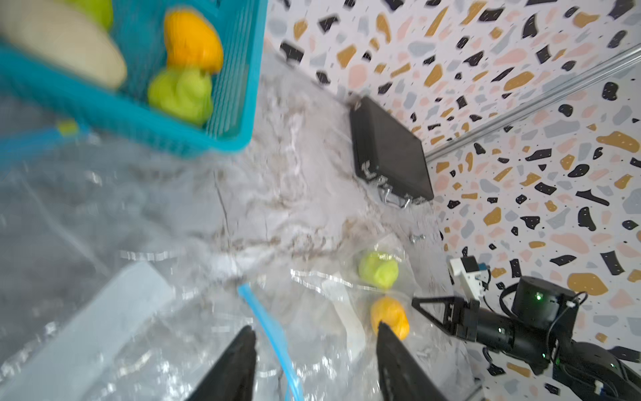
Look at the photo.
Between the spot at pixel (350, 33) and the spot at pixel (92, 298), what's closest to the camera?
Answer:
the spot at pixel (92, 298)
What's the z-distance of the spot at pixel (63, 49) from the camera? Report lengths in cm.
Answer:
~18.6 cm
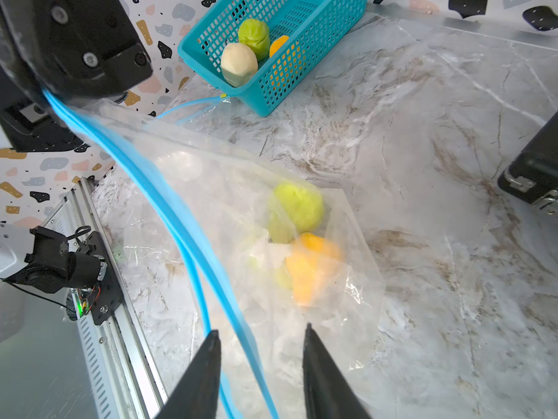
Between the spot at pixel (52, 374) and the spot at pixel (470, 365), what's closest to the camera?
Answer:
the spot at pixel (470, 365)
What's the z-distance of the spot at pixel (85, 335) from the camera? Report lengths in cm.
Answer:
~43.1 cm
